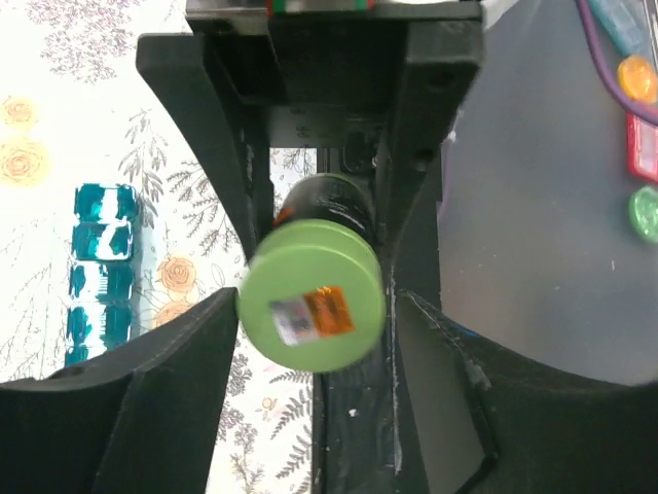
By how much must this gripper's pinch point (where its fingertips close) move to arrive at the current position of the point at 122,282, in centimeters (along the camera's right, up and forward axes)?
(-13.8, -0.4, 13.3)

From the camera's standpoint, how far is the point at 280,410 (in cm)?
32.3

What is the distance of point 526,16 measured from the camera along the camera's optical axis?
0.538 metres

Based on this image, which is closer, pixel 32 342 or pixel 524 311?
pixel 32 342

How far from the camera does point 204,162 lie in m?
0.149

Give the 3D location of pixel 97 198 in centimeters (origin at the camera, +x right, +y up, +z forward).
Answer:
(-16.1, 3.8, 28.7)

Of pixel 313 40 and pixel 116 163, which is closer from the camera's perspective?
pixel 313 40

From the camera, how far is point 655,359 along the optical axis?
0.485 meters

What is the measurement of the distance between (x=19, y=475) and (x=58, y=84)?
35.8 centimetres

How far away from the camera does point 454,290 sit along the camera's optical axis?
406 millimetres

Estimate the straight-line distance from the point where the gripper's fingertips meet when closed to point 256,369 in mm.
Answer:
198

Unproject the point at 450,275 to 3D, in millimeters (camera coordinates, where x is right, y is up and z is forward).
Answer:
(131, -25, 408)

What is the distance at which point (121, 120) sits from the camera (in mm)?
330

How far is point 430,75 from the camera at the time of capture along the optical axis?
0.112m

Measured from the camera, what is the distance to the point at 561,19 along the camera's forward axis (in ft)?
1.845

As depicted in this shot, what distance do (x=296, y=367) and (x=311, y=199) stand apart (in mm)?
69

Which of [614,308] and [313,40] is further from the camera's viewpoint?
[614,308]

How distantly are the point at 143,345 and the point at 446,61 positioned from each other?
0.105m

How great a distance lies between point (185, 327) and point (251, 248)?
74 millimetres

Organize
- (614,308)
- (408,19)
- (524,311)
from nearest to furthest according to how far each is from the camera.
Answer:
(408,19) → (524,311) → (614,308)

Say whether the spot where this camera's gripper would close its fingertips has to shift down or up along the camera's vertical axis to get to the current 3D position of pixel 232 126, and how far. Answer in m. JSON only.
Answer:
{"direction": "up", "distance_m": 0.061}

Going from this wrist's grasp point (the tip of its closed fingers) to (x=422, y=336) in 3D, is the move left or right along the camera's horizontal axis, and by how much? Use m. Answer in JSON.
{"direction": "right", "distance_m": 0.029}

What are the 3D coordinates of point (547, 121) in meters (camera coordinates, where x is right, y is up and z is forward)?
(0.288, 0.163, 0.507)

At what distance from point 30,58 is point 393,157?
33.2 cm

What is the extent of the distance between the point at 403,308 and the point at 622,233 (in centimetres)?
51.9

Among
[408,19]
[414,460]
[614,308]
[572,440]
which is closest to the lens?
[572,440]

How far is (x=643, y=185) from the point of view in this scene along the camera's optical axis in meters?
0.543
